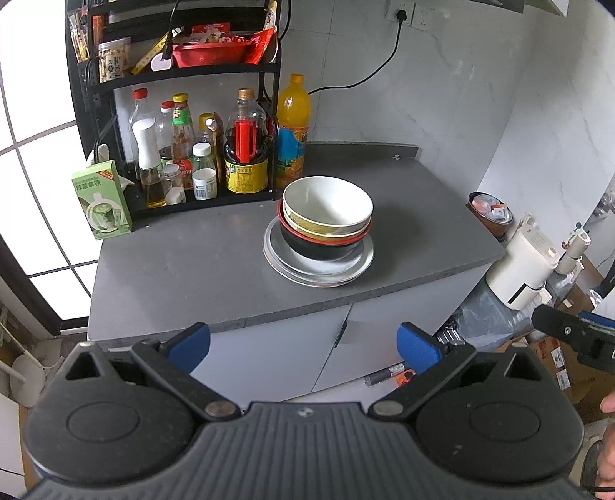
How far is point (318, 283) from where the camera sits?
1.581ft

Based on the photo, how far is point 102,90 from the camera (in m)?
0.379

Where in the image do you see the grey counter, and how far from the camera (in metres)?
[200,265], 0.512 metres

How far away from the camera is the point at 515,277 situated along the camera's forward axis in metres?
0.788

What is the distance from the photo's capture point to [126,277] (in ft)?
1.534

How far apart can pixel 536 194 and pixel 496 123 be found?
0.377 m

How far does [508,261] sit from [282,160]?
0.822 m

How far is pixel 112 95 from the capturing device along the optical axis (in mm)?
500

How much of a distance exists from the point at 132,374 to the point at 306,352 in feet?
2.036

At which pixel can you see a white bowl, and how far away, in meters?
[327,200], 0.544 meters

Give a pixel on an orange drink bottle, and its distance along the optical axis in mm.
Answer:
(294, 127), 594 mm

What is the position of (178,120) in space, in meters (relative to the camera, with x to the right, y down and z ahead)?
(-0.268, -0.289, 0.514)

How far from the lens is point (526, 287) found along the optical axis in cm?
76.0

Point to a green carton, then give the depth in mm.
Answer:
(102, 200), 460 mm

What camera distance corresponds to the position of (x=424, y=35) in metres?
0.636

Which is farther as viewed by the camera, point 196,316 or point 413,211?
point 413,211

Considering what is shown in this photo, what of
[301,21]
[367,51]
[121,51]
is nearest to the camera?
[121,51]

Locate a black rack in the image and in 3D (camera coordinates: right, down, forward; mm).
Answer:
(186, 70), at (-226, -352, 423)

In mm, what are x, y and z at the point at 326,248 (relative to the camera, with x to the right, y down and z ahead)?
(34, -12, 462)

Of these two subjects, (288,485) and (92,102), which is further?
(92,102)

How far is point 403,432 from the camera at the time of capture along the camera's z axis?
50mm

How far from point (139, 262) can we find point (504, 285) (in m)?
1.101
